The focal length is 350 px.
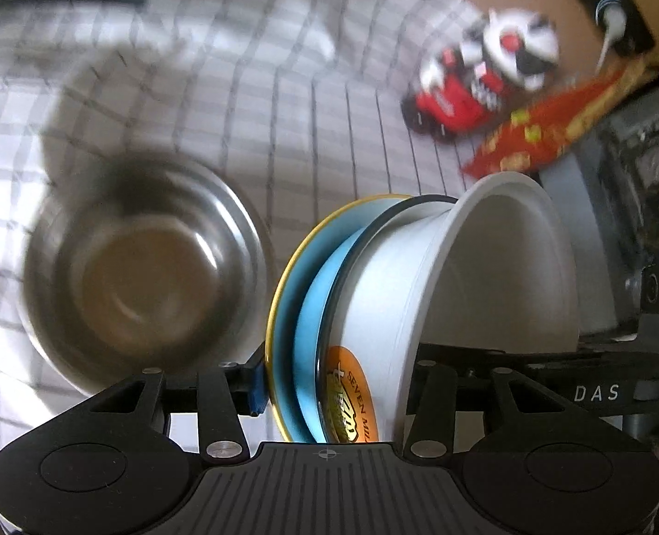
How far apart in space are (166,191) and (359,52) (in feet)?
1.000

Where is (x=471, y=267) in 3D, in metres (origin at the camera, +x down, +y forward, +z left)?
(0.000, 0.164, -0.072)

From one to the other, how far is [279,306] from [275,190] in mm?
219

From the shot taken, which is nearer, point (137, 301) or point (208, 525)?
point (208, 525)

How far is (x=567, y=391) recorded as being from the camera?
0.368ft

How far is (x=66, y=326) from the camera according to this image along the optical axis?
7.04 inches

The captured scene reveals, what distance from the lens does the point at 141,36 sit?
268 millimetres

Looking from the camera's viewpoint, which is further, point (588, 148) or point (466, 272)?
point (588, 148)

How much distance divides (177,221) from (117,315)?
3.40 inches

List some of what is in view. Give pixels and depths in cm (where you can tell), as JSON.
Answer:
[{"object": "checked cloth", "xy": [279, 99], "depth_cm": 35.5}, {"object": "white bowl", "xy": [487, 284], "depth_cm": 16.6}, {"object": "blue plate", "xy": [311, 312]}, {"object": "steel bowl", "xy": [140, 275], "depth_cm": 23.4}]

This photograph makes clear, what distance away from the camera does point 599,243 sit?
42.6 cm

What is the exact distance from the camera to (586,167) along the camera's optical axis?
1.469 ft

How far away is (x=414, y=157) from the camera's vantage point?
0.432 metres

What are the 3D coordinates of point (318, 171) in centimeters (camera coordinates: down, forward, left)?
(-9.9, 35.2, 1.1)

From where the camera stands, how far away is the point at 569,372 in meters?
0.112

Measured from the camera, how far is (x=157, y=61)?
27.9 cm

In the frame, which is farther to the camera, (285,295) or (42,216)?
(42,216)

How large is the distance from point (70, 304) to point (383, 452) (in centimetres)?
23.1
